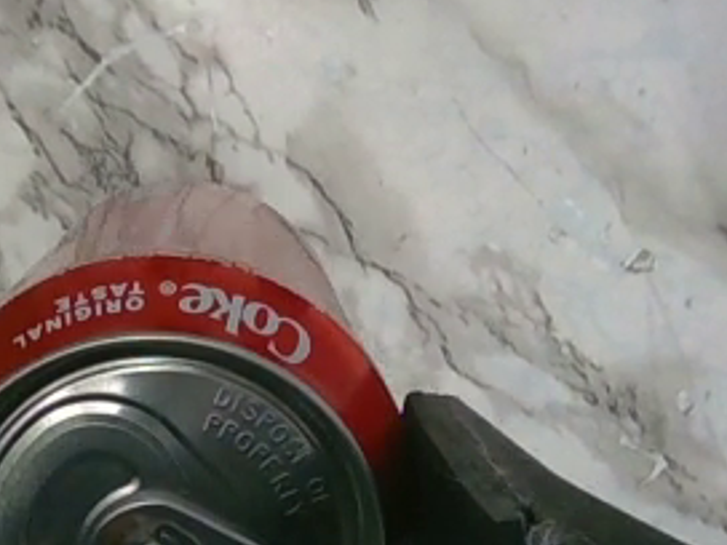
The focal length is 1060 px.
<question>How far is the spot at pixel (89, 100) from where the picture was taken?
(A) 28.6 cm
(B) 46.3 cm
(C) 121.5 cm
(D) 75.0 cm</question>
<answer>A</answer>
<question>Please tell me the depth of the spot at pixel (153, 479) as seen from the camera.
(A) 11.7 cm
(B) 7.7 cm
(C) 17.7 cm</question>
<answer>A</answer>
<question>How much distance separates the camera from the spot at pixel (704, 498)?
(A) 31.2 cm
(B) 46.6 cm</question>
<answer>A</answer>
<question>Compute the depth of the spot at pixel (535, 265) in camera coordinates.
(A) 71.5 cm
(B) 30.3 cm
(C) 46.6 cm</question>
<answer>B</answer>
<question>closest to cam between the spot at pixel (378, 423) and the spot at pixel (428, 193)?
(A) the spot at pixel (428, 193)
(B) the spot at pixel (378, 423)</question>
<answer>B</answer>
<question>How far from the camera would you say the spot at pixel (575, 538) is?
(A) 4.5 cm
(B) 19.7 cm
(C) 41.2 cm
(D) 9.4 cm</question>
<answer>D</answer>
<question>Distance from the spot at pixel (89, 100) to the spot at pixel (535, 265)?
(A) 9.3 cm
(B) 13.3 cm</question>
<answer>B</answer>
